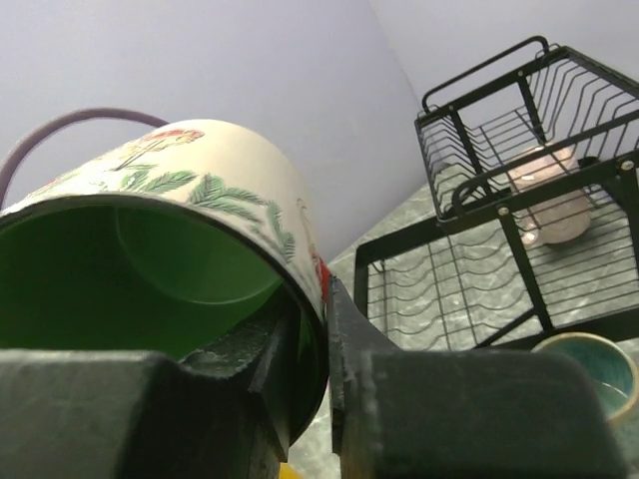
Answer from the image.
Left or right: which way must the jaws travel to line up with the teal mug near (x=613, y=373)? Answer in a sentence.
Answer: To center on the teal mug near (x=613, y=373), the arm must translate right.
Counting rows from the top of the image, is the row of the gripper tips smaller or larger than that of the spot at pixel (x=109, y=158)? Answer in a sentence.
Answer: The row number is larger for the gripper tips.
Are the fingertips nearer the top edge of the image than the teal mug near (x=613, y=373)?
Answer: Yes.
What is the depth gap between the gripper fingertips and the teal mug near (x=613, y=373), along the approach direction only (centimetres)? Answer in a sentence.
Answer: The axial distance from the jaws to the teal mug near (x=613, y=373) is 5.9 centimetres.
